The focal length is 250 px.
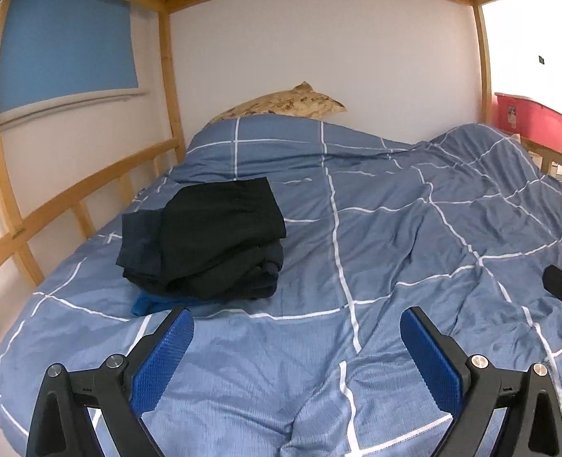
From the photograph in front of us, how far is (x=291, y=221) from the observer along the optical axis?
0.615m

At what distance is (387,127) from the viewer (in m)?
1.231

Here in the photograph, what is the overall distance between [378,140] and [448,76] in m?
0.704

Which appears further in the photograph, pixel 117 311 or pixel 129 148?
pixel 129 148

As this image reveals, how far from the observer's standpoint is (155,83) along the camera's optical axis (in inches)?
46.55

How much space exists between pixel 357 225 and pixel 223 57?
1.217 m

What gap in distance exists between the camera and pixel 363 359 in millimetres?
275

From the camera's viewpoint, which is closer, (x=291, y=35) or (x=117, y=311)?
(x=117, y=311)

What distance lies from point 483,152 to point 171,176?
1.399 meters

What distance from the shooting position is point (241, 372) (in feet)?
0.906

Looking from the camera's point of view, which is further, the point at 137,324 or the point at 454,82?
the point at 454,82

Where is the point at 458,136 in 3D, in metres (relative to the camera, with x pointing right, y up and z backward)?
(0.911, 0.488, -1.008)

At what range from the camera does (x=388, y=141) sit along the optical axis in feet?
3.667

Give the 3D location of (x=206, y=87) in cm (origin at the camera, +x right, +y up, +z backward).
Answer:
(-43.6, 80.2, -123.7)

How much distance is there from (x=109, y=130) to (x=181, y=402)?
114.2 cm

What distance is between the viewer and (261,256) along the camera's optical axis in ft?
1.111

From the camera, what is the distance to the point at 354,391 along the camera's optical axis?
0.754 feet
